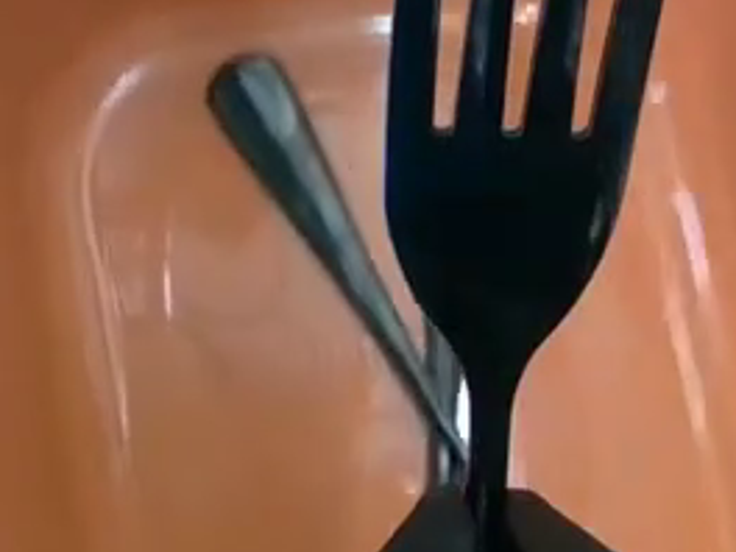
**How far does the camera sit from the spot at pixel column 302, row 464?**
Looks like 19.8 cm.

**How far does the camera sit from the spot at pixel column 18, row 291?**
Looks like 18.5 cm.

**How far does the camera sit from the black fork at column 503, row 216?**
Looks like 9.4 cm.

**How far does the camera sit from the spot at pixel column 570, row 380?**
Looks like 20.9 cm.

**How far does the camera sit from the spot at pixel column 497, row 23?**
Looks like 9.4 cm.

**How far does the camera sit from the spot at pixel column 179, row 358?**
Looks like 20.0 cm.

